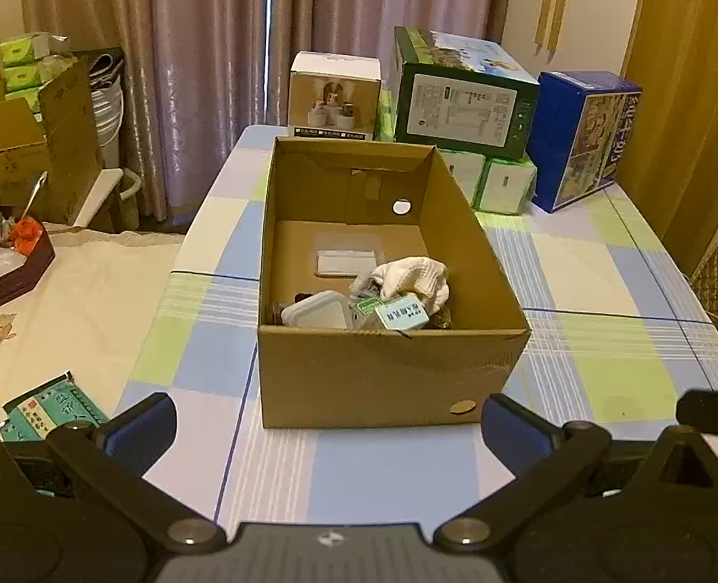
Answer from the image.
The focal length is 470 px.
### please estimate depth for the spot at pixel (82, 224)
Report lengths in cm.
Approx. 111.6 cm.

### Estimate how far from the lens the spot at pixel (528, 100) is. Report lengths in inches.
Approx. 23.7 in.

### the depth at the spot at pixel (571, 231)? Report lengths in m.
Approx. 0.719 m.

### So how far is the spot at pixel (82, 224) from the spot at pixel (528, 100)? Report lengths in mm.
Approx. 1134 mm.

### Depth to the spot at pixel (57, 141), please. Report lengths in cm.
Approx. 97.3 cm.

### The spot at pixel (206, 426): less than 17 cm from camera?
No.

